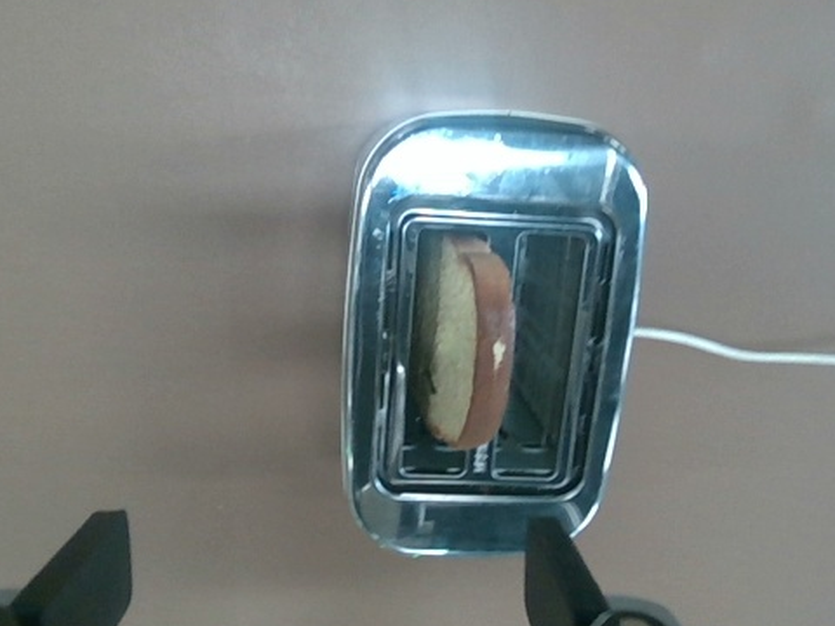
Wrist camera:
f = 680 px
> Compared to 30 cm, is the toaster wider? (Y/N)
N
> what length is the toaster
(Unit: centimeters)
24.7 cm
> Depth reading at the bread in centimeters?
33.2 cm
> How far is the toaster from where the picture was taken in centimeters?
34.3 cm
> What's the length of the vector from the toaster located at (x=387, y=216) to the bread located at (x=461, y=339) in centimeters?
7.3 cm
